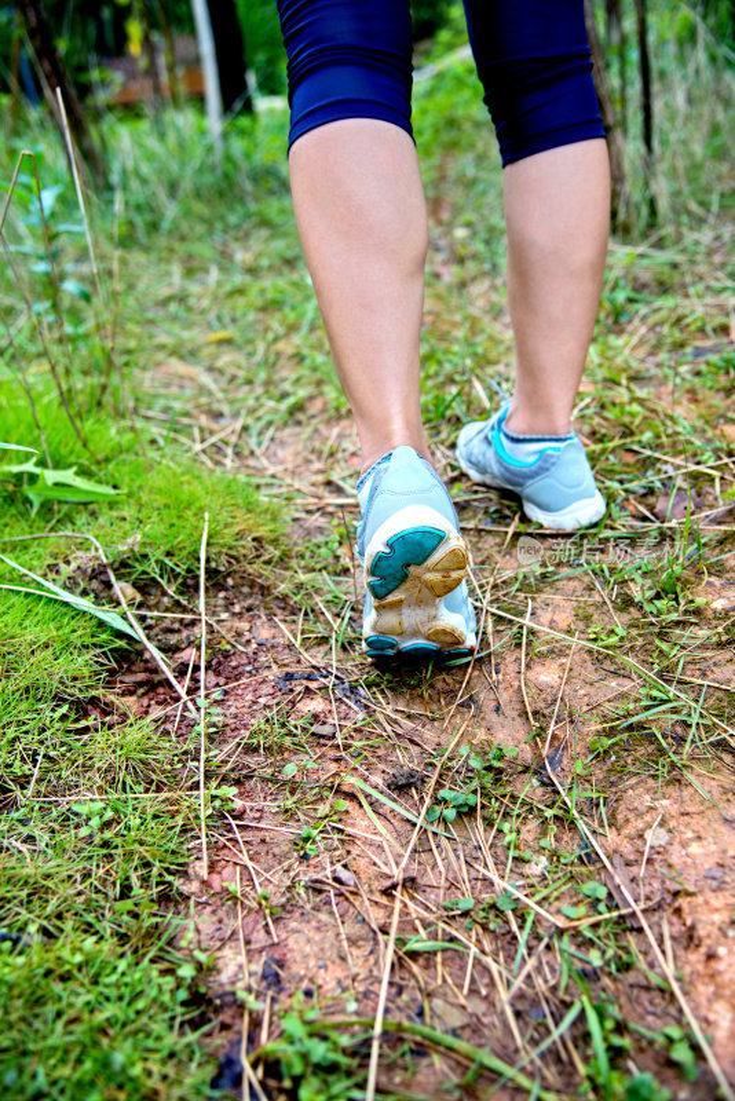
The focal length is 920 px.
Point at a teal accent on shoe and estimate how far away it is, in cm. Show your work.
Location: (402, 558)
Edge pixels: (370, 591), (435, 527)
Span in pixels = √((435 − 370)² + (591 − 527)²) = 91 px
Actual span ≈ 6.3 cm
Distance = focal length × actual span / span in pixels = 920 × 6.3 / 91 = 63.7 cm
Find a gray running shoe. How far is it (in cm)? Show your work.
Location: (413, 563)
Edge pixels: (399, 447), (424, 657)
Span in pixels = √((424 − 399)² + (657 − 447)²) = 211 px
Actual span ≈ 15.3 cm
Distance = focal length × actual span / span in pixels = 920 × 15.3 / 211 = 66.7 cm
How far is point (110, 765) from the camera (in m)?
0.680
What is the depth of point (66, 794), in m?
0.657
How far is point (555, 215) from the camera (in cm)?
77.0
